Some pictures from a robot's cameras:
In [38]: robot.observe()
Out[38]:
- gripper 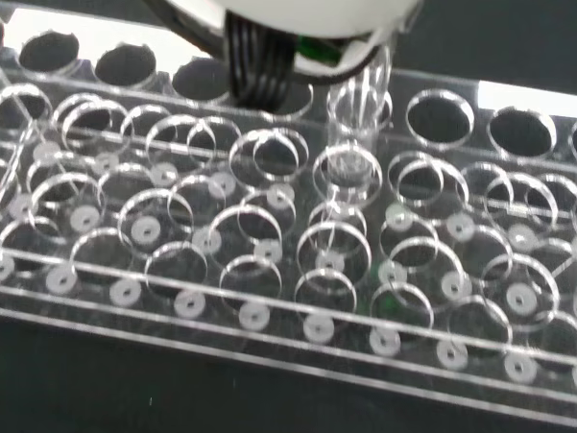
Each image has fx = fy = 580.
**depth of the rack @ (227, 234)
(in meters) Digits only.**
0.230

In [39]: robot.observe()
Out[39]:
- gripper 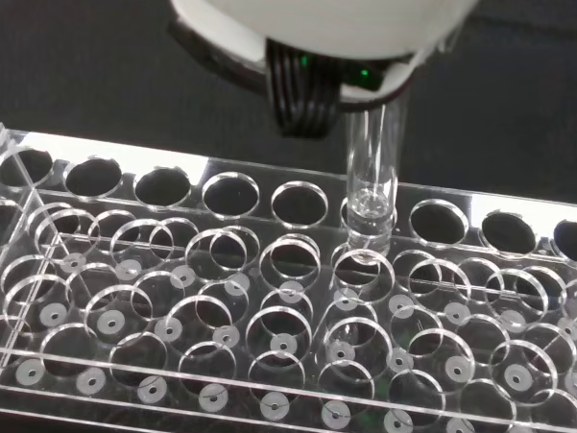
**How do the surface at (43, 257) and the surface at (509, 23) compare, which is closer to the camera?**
surface at (43, 257)

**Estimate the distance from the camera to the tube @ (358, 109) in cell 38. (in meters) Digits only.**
0.179

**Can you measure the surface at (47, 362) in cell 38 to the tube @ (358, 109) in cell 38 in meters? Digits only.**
0.137

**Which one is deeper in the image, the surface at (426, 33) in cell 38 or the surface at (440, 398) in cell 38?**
surface at (426, 33) in cell 38

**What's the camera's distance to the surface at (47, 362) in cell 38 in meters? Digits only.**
0.207

